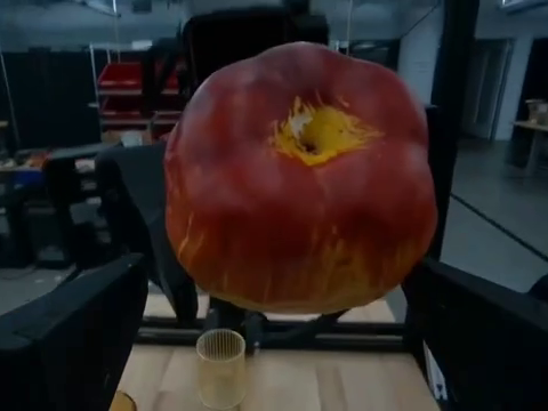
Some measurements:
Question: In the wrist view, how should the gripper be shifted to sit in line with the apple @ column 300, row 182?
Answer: Move 0.1 centimeters right and 3.3 centimeters up.

